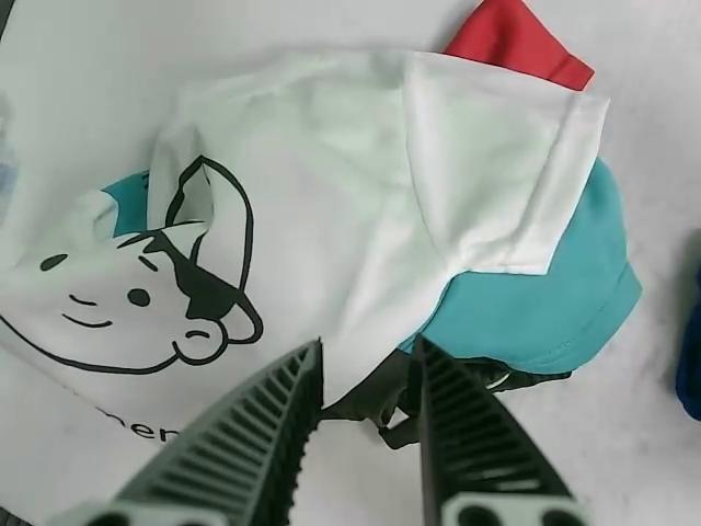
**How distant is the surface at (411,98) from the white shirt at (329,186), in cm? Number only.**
6.2

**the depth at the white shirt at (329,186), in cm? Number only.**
20.7

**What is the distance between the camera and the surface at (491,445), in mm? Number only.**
90

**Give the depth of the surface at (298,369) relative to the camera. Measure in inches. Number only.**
4.5

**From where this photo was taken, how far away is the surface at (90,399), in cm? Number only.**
23.0

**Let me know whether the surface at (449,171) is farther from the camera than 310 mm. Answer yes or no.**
no

